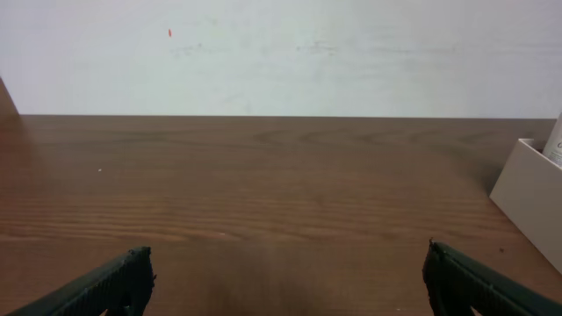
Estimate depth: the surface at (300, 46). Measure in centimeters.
53.5 cm.
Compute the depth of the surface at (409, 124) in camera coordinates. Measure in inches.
23.4 in.
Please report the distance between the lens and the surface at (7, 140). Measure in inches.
20.2 in.
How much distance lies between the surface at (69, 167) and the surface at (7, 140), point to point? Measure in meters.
0.185 m.
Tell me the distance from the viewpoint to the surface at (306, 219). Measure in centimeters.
34.9 cm.
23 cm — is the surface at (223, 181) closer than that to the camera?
No.
